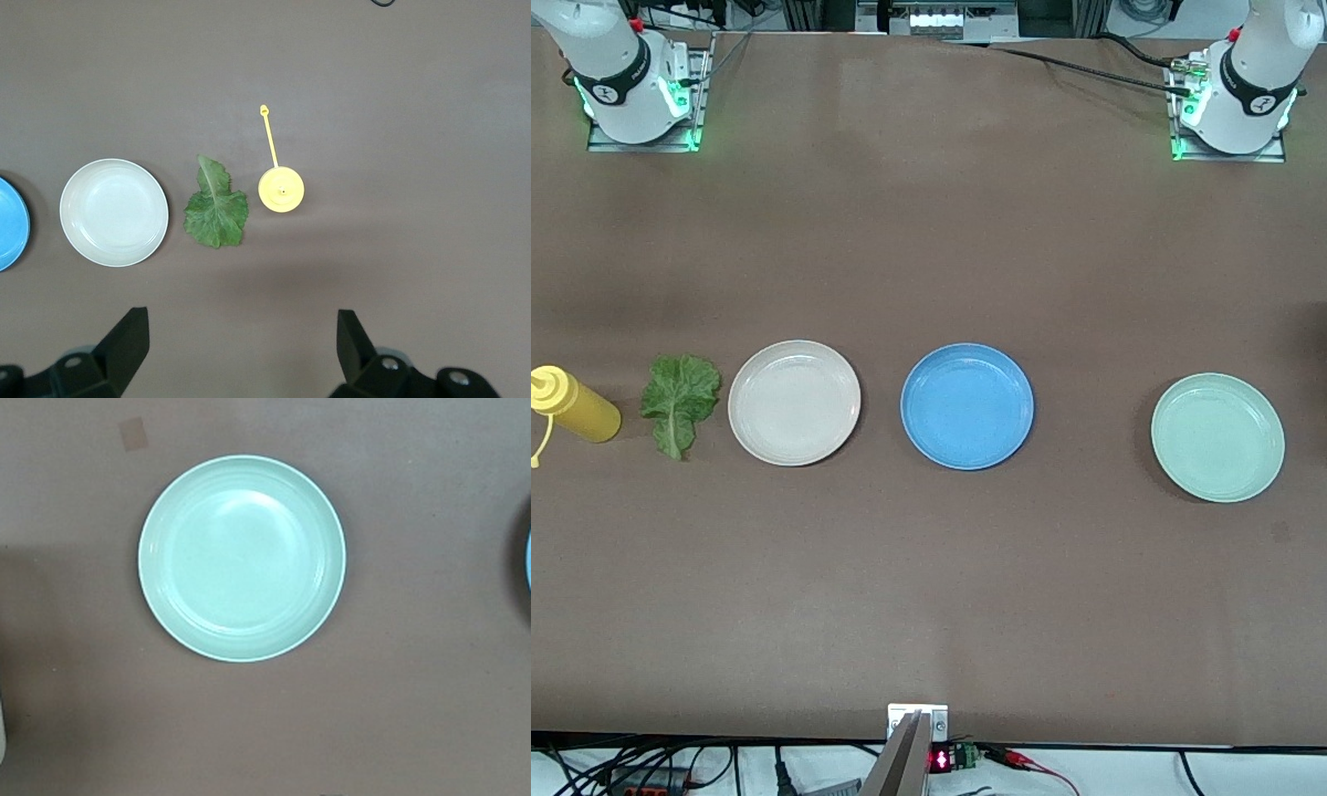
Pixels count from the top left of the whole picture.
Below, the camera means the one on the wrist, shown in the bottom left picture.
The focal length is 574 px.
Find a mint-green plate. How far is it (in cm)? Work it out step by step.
Location: (240, 557)
Endpoints: (137, 559), (345, 559)
Apparent size = 345 - 137 = 208 px
Real size ≈ 20.0 cm
Distance from the camera = focal length × real size / apparent size = 574 × 20.0 / 208 = 55.2 cm
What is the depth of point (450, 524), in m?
0.565
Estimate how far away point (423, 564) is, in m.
0.571
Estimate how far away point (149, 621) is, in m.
0.583
